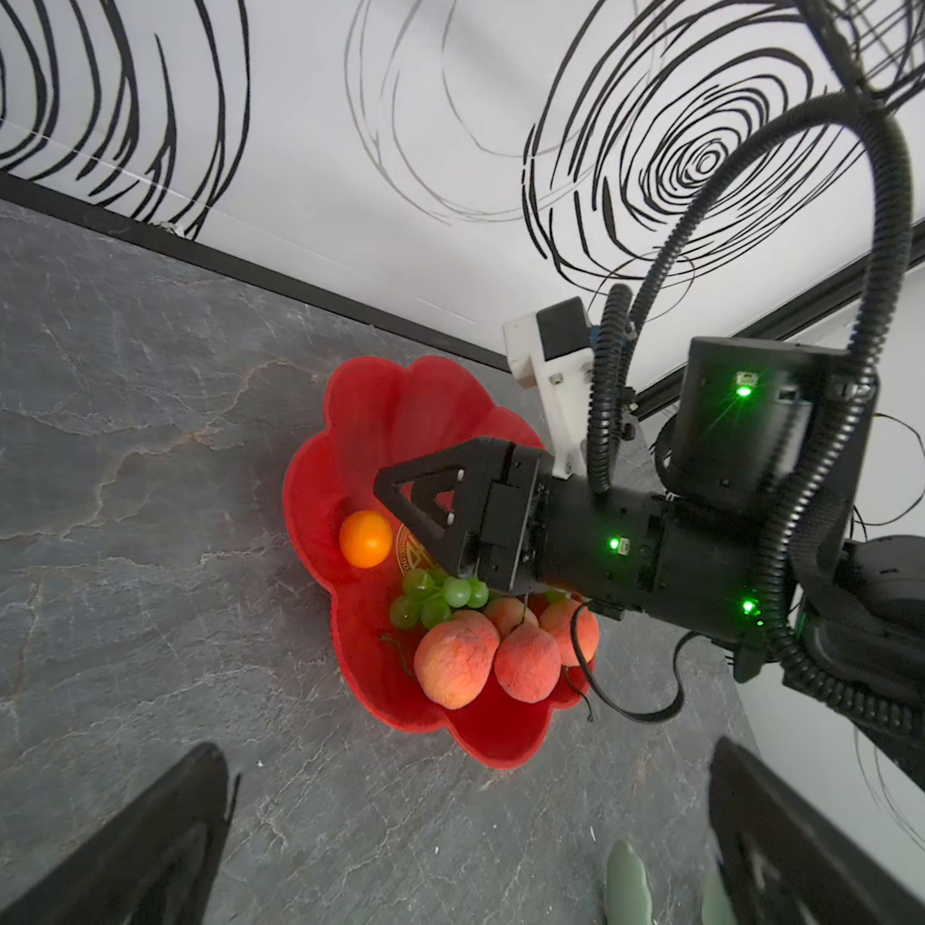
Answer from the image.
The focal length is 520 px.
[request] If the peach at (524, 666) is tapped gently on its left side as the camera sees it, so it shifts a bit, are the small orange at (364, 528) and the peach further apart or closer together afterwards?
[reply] Further apart.
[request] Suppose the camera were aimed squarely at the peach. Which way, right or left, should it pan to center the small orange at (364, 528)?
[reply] Left.
